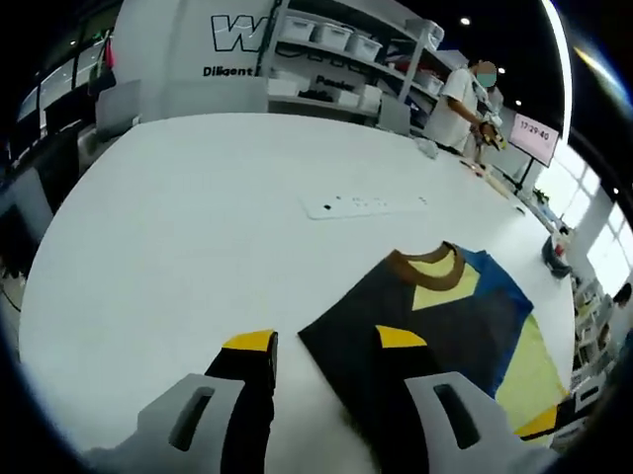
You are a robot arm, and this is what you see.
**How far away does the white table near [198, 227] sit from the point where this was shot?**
202 mm

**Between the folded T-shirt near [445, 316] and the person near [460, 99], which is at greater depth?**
The person

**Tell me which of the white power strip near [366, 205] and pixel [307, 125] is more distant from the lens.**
Pixel [307, 125]

